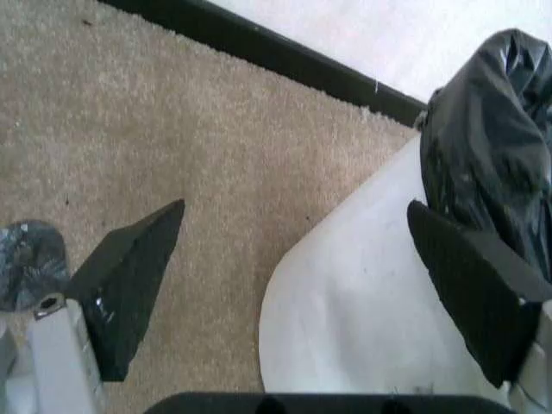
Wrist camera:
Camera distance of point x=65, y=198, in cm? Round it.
Point x=65, y=198 sits about 28 centimetres away.
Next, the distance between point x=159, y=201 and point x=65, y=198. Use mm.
Just about 90 millimetres.
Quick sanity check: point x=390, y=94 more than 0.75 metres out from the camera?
no
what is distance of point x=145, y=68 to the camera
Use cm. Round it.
Its depth is about 36 centimetres.
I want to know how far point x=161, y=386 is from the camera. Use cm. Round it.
Approximately 28 centimetres.
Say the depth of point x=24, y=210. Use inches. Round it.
It's 10 inches away.
